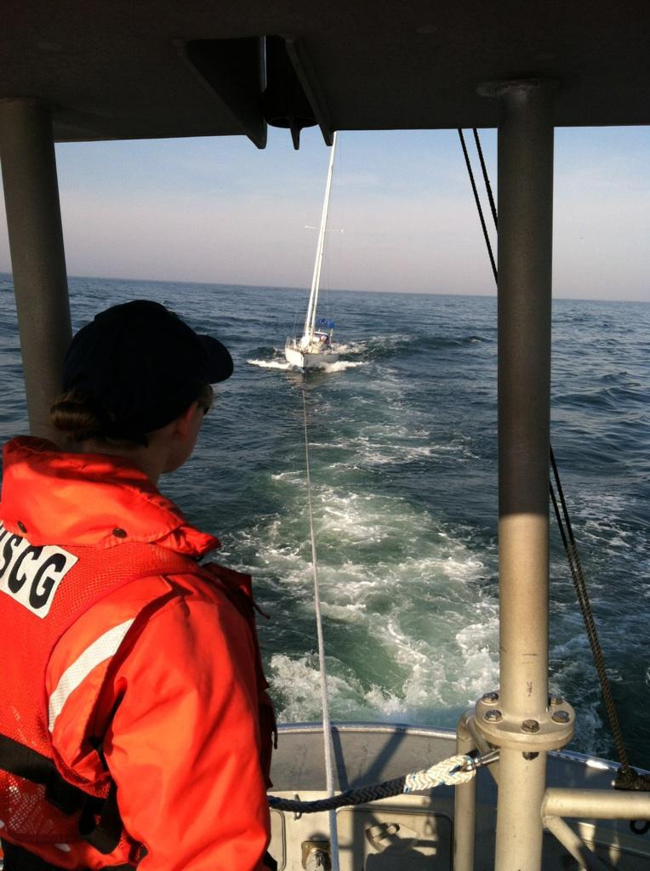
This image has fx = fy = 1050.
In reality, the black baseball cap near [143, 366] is 0.22 m wide.
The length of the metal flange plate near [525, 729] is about 0.20 m.
